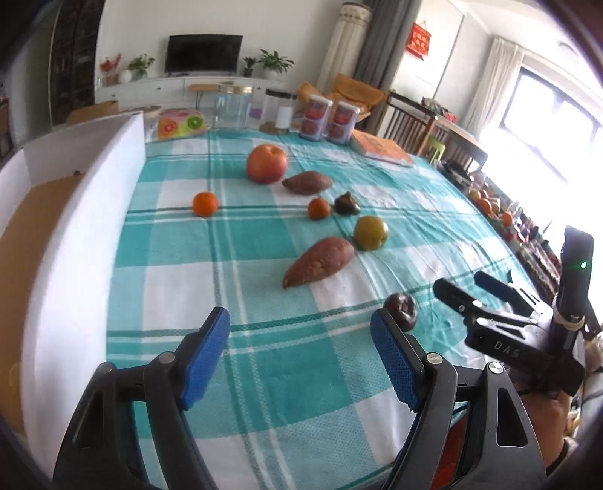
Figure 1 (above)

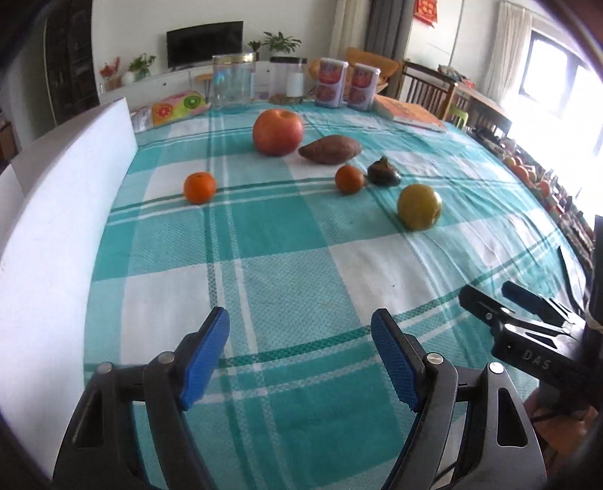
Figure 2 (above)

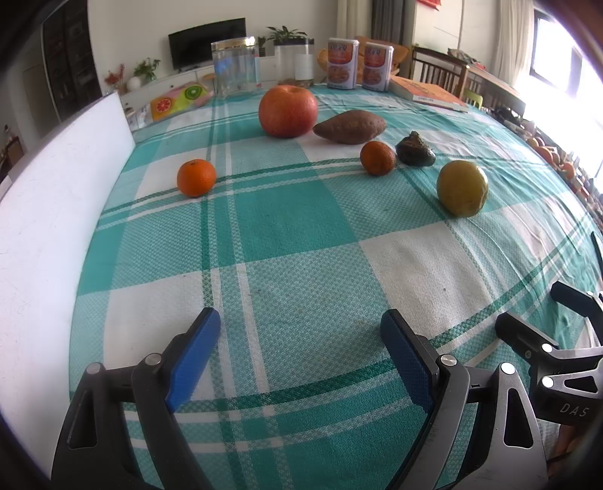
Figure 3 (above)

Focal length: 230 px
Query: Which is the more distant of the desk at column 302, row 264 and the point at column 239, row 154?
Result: the point at column 239, row 154
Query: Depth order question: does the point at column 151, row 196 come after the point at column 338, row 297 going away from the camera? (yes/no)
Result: yes
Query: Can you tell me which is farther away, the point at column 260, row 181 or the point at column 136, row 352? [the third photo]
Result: the point at column 260, row 181
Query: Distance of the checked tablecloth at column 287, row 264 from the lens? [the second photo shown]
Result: 7.3in
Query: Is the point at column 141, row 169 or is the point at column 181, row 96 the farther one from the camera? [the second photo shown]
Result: the point at column 181, row 96
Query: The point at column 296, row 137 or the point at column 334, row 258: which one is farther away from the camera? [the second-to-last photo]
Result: the point at column 296, row 137
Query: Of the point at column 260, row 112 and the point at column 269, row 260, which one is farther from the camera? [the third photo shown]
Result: the point at column 260, row 112
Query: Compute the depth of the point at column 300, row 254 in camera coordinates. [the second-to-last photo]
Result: 7.6in
